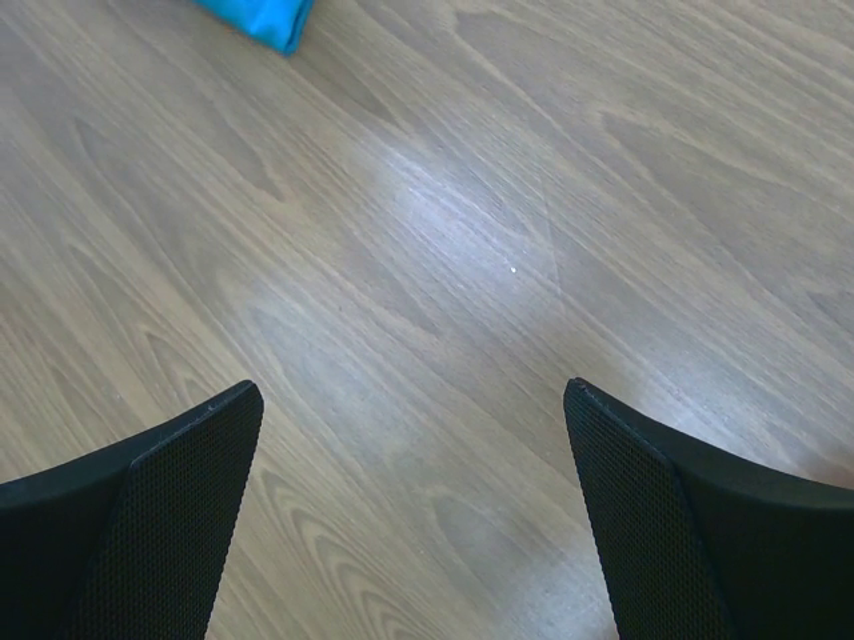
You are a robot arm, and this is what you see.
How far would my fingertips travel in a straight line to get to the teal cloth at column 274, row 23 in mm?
283

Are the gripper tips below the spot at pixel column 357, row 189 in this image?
yes

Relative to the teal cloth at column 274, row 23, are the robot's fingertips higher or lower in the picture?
lower

